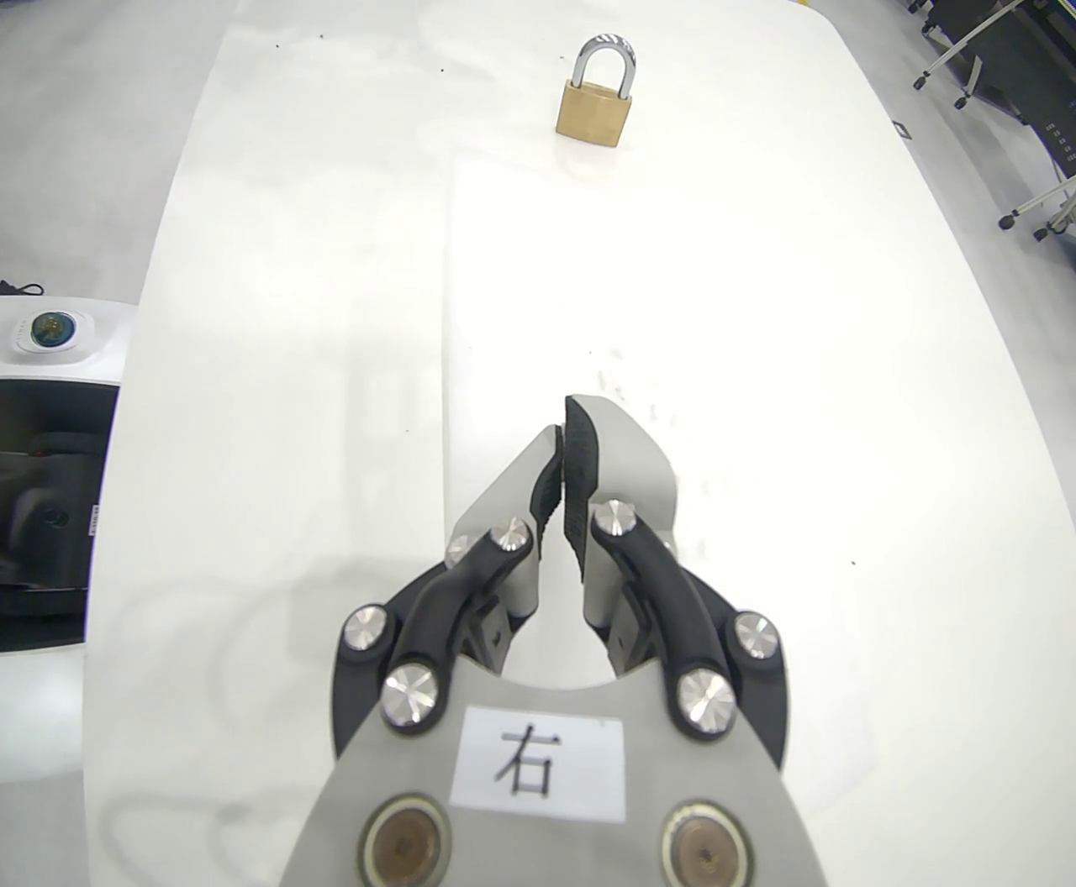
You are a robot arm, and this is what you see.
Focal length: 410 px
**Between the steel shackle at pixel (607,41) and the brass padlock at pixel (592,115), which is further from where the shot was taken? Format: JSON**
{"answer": "brass padlock"}

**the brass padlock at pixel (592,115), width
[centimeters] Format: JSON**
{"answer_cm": 4}

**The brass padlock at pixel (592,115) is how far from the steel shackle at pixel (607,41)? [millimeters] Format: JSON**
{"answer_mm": 41}

